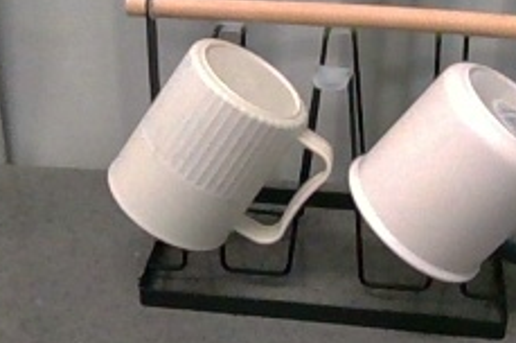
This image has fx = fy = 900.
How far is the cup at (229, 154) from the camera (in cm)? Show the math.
Real size ≈ 11.4 cm
Edges: (168, 242), (283, 77)
Size in the image = √((283 − 168)² + (242 − 77)²) = 201 px
Distance = focal length × real size ÷ size in the image = 900 × 11.4 ÷ 201 = 51.0 cm
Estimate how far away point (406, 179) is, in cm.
47.4
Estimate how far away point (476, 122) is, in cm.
44.8
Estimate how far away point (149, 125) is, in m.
0.501
